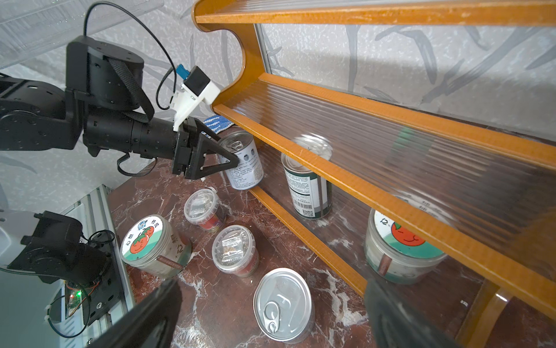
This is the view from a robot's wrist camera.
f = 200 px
Is the white-labelled tin at (x=245, y=164) left or right of the robot hand?
1. left
2. right
Answer: 1
gripper pushed 10 cm where it points... still short of the white-labelled tin at (x=245, y=164)?
1. Yes
2. No
Answer: 1
